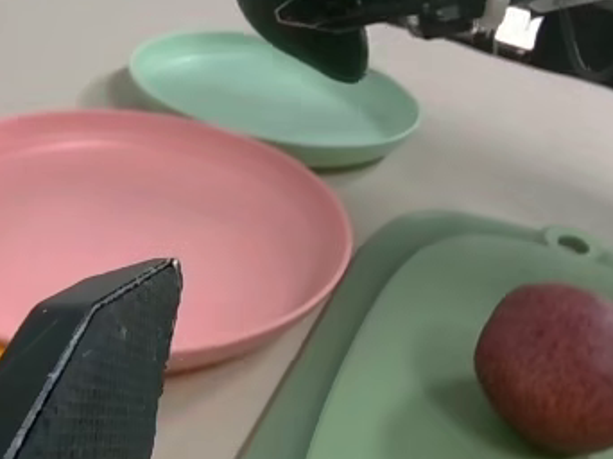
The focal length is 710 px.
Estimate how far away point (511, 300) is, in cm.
25.1
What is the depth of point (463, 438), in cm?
24.5
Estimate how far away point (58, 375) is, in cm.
6.5
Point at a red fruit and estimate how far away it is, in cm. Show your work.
Location: (563, 361)
Opposite edges: (530, 440), (601, 297)
Size in the image = √((601 - 530)² + (440 - 297)²) = 160 px
Actual size ≈ 5.5 cm
Distance from the camera = focal length × actual size / size in the image = 710 × 5.5 / 160 = 24.4 cm
